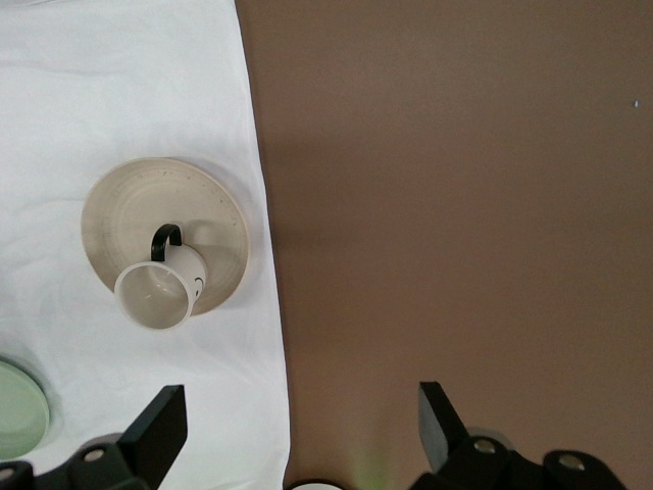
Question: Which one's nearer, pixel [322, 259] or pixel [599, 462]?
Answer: pixel [599, 462]

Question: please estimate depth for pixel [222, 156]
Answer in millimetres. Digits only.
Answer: 510

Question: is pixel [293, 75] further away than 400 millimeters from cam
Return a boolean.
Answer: True

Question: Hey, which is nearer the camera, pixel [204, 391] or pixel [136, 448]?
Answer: pixel [136, 448]

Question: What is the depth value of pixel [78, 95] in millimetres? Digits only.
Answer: 487

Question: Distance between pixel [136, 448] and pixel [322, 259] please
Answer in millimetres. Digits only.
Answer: 450

